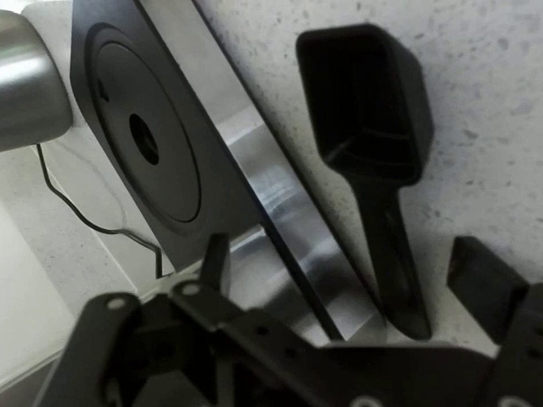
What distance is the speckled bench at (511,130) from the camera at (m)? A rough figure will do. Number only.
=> 0.13
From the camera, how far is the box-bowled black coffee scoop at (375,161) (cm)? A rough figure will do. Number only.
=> 16
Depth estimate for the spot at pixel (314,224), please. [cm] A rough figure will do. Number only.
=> 21
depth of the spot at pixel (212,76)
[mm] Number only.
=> 203
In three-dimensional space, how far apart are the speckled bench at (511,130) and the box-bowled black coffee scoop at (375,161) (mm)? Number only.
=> 44
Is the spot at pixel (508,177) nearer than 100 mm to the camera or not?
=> no
